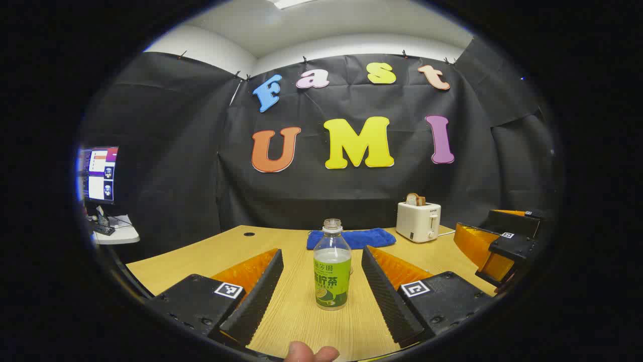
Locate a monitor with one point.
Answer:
[99, 174]

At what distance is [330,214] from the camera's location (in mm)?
765

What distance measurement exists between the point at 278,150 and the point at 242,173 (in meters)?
0.257

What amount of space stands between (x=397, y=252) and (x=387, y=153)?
20.60 inches

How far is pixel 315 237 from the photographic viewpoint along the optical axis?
0.628 m

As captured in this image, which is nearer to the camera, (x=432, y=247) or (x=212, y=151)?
(x=432, y=247)

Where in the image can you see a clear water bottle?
(332, 267)

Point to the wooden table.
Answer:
[302, 321]

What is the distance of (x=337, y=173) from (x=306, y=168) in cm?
16.0

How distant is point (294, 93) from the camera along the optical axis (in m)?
0.873

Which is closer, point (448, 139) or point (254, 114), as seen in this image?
point (448, 139)

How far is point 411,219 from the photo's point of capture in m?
0.535

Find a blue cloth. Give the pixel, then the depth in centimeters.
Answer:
[350, 237], 58.6 centimeters

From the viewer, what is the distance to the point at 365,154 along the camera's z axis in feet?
2.489

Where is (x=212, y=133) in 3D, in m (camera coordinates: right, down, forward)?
(-0.716, -0.381, 0.826)

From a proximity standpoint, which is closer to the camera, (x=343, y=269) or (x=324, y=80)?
(x=343, y=269)

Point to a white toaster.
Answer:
(418,220)

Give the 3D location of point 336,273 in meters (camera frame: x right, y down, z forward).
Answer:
(0.020, 0.136, 0.188)

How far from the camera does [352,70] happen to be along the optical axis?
79.9 cm

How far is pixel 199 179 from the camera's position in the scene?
736mm

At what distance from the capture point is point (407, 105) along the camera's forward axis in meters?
0.721

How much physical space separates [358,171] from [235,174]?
696 millimetres
